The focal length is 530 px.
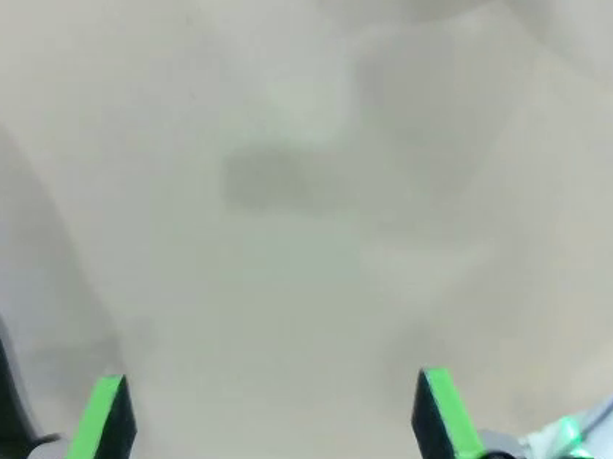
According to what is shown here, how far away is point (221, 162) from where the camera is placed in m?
0.282

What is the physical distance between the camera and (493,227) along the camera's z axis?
0.942 feet

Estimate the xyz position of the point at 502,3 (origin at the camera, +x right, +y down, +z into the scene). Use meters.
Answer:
(0.103, -0.116, 0.246)

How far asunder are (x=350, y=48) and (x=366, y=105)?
0.031 meters

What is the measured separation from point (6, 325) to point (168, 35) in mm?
229

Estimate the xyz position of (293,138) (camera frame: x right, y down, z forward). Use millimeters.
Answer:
(-7, -48, 276)

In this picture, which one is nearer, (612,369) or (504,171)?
(504,171)

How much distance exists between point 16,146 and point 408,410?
29.7 cm

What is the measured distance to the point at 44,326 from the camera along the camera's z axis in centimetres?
32.5

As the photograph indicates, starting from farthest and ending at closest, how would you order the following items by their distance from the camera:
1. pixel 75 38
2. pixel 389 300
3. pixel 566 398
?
1. pixel 566 398
2. pixel 389 300
3. pixel 75 38

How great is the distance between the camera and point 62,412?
1.151ft

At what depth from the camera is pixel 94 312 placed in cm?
31.8

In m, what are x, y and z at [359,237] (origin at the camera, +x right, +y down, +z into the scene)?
(0.029, 0.004, 0.293)

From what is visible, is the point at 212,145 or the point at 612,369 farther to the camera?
the point at 612,369

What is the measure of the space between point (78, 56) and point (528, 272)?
0.285 meters

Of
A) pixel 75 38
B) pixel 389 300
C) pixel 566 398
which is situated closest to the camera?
pixel 75 38

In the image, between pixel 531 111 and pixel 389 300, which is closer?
pixel 531 111

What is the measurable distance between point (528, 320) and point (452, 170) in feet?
0.358

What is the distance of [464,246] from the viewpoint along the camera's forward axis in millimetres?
292

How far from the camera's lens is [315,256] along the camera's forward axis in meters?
0.298

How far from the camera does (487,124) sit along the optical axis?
0.268 metres

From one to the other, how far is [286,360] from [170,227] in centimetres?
10.8

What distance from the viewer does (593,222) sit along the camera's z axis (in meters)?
0.283
